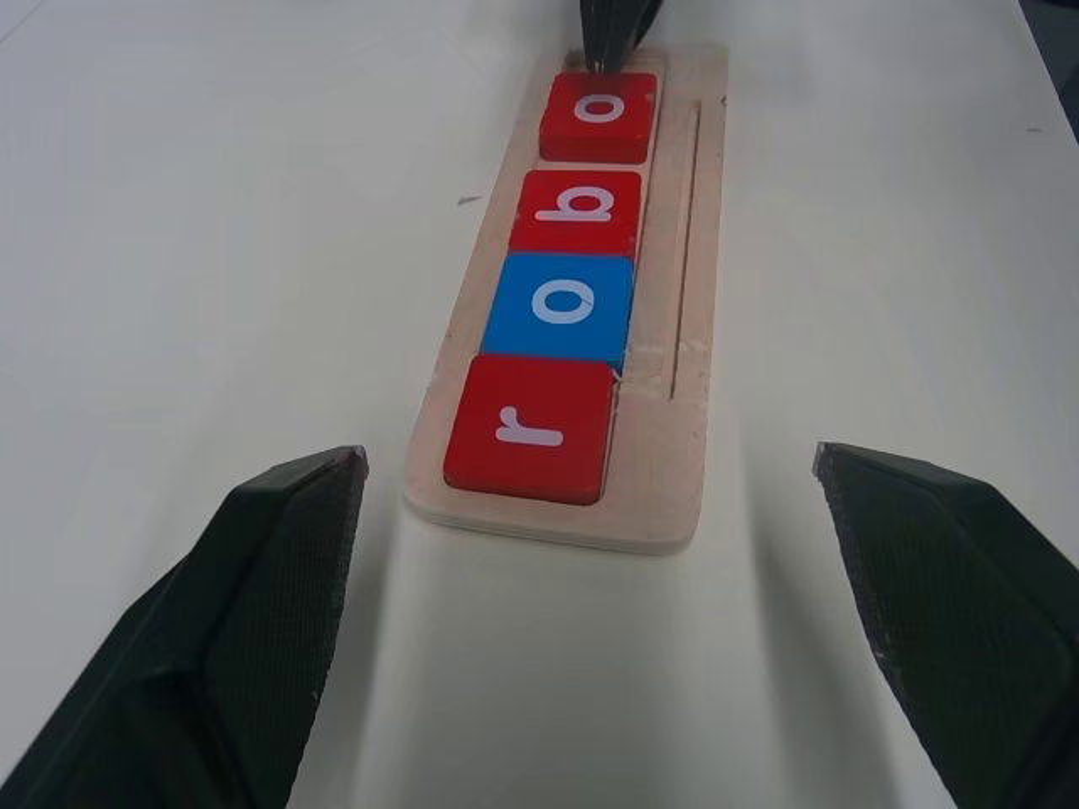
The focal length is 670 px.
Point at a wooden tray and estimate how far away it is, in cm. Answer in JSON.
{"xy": [646, 513], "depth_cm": 11.8}
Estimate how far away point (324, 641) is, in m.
0.08
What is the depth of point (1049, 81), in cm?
19.6
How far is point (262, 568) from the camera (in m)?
0.07
